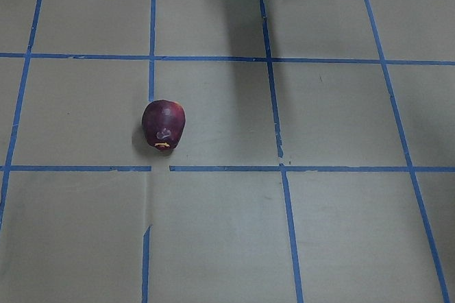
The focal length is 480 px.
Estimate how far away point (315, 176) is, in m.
0.860
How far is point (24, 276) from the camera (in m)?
0.752
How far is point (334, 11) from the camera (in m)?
1.052
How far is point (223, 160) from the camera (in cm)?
86.6
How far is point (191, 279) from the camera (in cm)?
76.3
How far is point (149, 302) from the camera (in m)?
0.742
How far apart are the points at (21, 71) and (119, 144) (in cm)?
25.6
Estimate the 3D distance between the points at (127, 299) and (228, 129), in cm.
34.3
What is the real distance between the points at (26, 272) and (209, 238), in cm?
29.8
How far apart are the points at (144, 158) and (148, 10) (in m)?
0.342
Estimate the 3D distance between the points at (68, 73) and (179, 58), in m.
0.222
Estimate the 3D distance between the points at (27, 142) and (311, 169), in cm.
51.8
